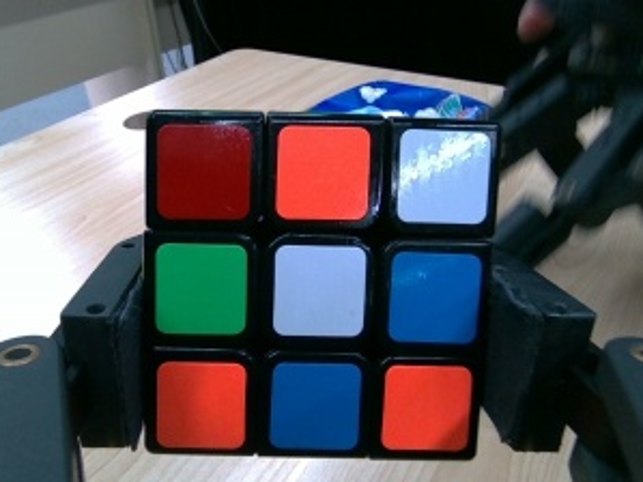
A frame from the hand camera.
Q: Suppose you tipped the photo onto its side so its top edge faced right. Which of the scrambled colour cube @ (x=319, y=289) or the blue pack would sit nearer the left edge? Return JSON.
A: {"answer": "the scrambled colour cube"}
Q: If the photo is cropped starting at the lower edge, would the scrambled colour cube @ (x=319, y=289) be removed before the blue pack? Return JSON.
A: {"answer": "yes"}
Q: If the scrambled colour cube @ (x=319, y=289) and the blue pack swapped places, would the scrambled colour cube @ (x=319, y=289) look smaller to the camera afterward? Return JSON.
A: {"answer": "yes"}
